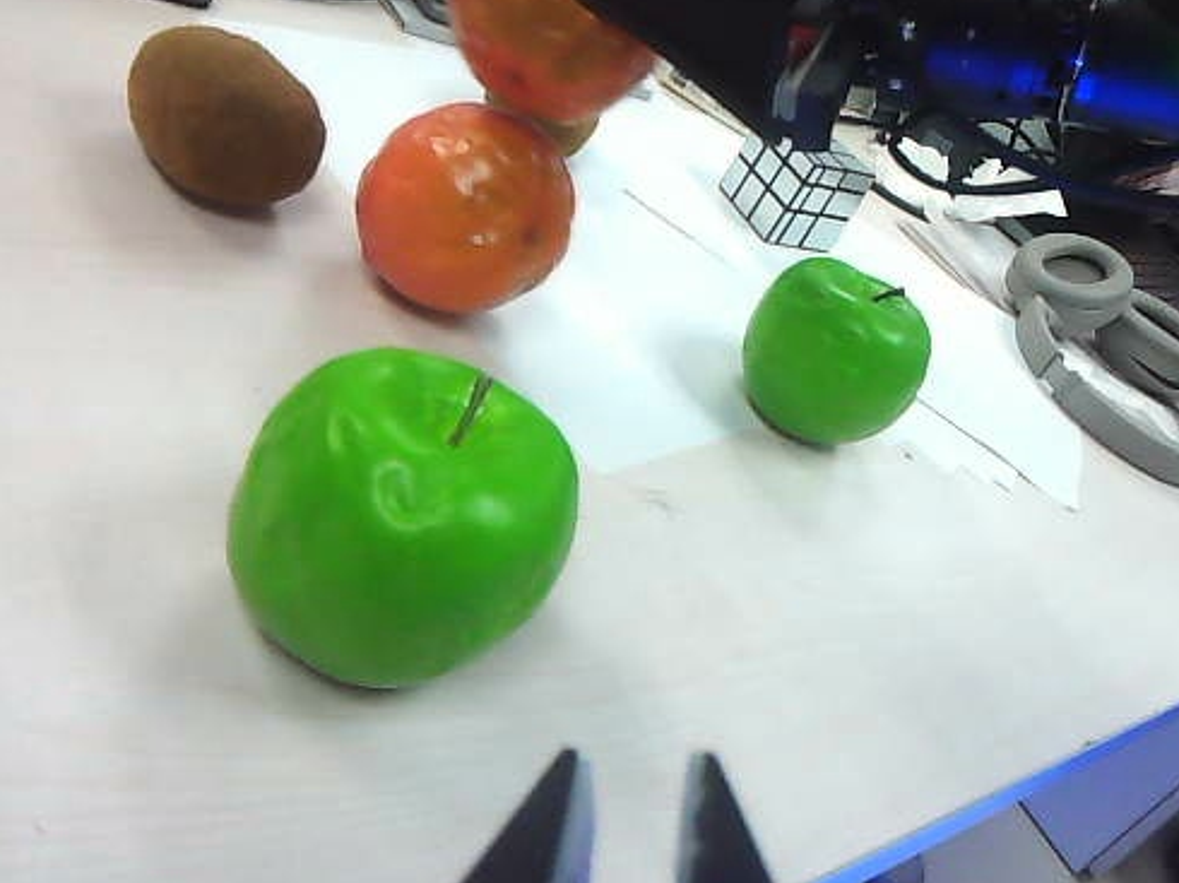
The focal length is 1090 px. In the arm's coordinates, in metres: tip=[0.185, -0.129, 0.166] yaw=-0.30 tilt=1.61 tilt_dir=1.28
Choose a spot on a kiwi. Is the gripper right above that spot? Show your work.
Kiwi: at (229, 126)
Going straight down, the gripper lands: below the picture
Offset right in the picture ≈ -0.136 m
Offset up in the picture ≈ 0.294 m
Picture right, in the arm's axes = (cos(yaw), sin(yaw)) = (cos(-0.30), sin(-0.30)) = (0.955, -0.296)
Picture up, in the arm's axes = (-sin(yaw), cos(yaw)) = (0.296, 0.955)
Move = offset right · picture right + offset up · picture up = -0.136 · (0.955, -0.296) + 0.294 · (0.296, 0.955) = (-0.043, 0.321) m
Goal = tip + move = (0.185, -0.129) + (-0.043, 0.321) = (0.142, 0.192) m
Length of the move = √((-0.043)² + 0.321²) = 0.324 m
Lined up (within 0.02 m)? 0.324 ≥ 0.02, so no
